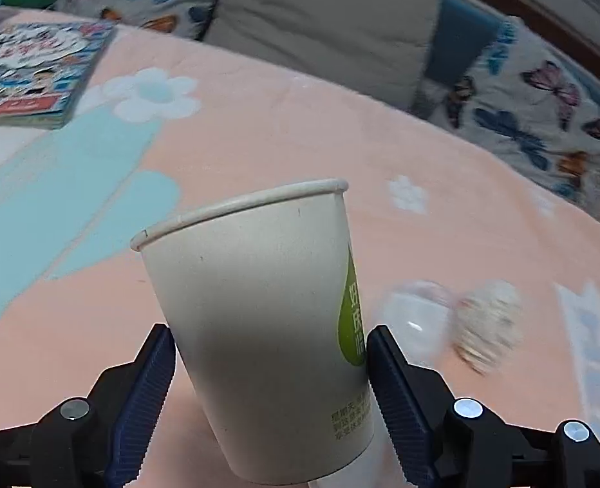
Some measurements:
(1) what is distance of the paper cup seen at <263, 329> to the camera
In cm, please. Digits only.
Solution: 9.4
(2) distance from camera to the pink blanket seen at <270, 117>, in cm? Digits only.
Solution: 36.3
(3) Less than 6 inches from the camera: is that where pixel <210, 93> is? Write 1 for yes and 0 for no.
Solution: 0
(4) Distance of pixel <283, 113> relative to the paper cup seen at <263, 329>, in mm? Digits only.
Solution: 315
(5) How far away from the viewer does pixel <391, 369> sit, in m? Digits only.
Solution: 0.097
